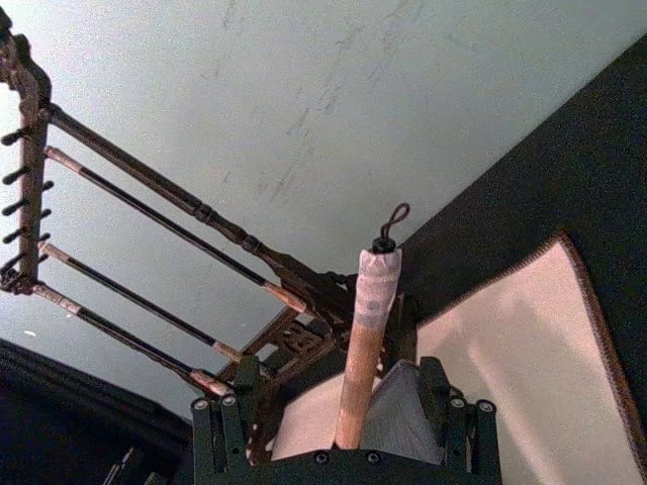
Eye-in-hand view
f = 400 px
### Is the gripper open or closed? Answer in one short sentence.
The gripper is open.

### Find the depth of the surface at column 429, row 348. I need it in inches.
12.3 inches.

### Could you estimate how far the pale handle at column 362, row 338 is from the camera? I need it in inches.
6.2 inches.

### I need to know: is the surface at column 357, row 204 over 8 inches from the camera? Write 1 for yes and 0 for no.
1

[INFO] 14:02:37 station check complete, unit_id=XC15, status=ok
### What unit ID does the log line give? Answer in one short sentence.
The unit ID is XC15.

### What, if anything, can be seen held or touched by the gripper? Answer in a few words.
Nothing that can be seen.

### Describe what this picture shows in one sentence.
A tilted view shows a dark carved wooden rack with slim brush-like sticks hanging from it, a light wooden stick with a looped cord on its end between dark gripper fingers, and a cream mat on a black surface by a pale wall.

